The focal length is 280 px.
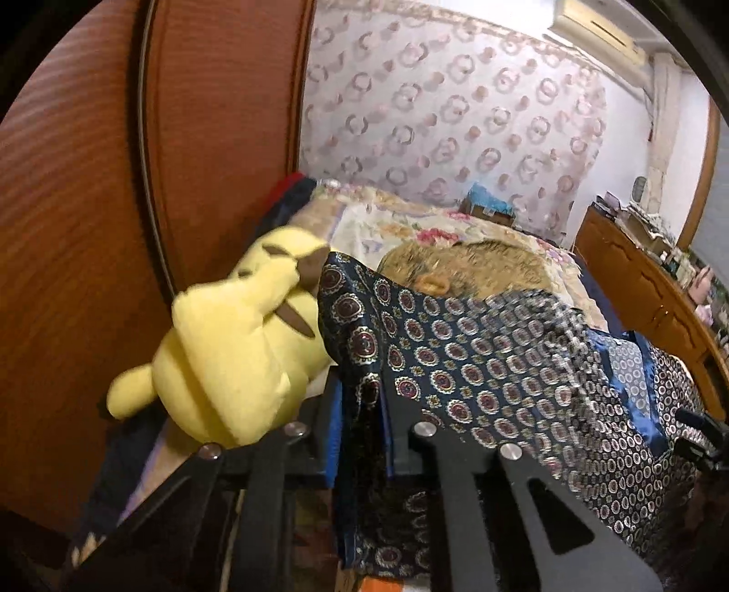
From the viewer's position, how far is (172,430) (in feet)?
1.083

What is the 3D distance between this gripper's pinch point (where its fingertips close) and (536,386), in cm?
11.1

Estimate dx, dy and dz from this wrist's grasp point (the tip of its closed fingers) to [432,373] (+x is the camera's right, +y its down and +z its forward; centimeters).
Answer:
(3.5, 0.0, 0.3)

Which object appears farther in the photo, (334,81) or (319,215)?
(334,81)

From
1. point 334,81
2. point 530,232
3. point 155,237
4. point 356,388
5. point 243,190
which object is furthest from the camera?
point 530,232

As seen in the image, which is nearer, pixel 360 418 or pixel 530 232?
pixel 360 418

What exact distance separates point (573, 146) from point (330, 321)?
7.534 ft

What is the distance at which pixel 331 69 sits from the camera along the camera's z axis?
1.407m

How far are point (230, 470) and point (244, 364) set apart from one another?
0.246 metres

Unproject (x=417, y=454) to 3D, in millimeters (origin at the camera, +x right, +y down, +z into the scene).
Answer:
(15, 42, 68)

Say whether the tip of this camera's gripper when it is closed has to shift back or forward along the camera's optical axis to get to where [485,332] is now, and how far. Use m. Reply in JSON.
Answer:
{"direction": "forward", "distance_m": 0.036}

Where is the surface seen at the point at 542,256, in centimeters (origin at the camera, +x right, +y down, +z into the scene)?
(85.5, -22.1, 111.8)

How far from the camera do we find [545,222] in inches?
70.31

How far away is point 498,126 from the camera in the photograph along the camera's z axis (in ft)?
4.877

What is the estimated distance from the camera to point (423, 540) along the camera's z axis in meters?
0.105

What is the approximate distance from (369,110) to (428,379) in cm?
197.9

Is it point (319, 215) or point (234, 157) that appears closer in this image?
point (234, 157)

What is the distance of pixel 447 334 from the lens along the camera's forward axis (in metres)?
0.158

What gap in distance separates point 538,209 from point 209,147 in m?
2.130

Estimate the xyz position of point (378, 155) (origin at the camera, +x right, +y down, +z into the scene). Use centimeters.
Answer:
(11.9, -103.2, 177.9)

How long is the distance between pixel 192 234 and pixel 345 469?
25.09 inches

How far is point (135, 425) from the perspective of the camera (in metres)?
0.299

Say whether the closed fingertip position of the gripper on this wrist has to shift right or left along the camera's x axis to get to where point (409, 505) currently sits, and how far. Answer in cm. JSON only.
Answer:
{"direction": "right", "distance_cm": 2.4}

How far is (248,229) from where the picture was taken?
0.827 meters

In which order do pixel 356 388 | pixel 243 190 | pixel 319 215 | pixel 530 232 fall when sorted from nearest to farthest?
pixel 356 388 < pixel 243 190 < pixel 319 215 < pixel 530 232

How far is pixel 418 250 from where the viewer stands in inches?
10.14

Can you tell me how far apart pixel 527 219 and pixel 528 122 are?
752 mm
